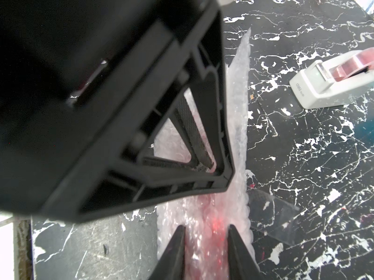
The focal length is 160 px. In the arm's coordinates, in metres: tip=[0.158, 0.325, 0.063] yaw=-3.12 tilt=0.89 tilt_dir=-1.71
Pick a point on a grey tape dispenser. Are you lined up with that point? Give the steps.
Grey tape dispenser: pixel (336, 79)
Going straight down, the gripper lands at: (196, 225)
Gap right in the image ~ 0.178 m
Gap up in the image ~ 0.163 m
Image right, in the arm's axes = (cos(yaw), sin(yaw)) = (cos(-3.12), sin(-3.12)) = (-1.000, -0.022)
Image up, in the arm's axes = (-sin(yaw), cos(yaw)) = (0.022, -1.000)
Move = gap right * image right + gap up * image up = 0.178 * (-1.000, -0.022) + 0.163 * (0.022, -1.000) = (-0.174, -0.167) m
New position = tip + move = (0.158, 0.325) + (-0.174, -0.167) = (-0.016, 0.158) m
Length of the move = sqrt((-0.174)**2 + (-0.167)**2) = 0.241 m
Lined up (within 0.02 m)? 0.241 >= 0.02, so no
